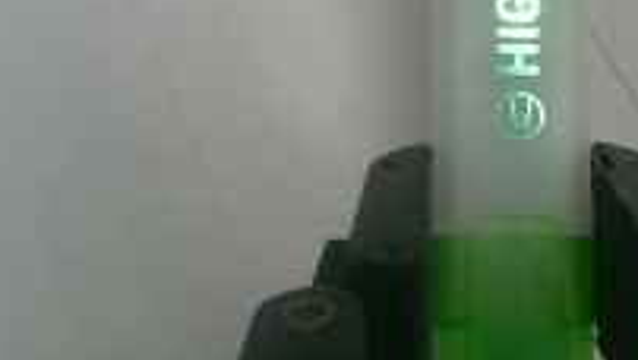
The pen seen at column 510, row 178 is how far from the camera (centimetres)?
8.1 centimetres.
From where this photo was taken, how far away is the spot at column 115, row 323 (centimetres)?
15.5 centimetres.
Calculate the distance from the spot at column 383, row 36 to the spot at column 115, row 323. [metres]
0.085 metres.
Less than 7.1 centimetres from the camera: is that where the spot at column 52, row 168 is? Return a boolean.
False
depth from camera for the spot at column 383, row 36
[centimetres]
15.8 centimetres.
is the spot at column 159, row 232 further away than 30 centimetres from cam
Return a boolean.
False
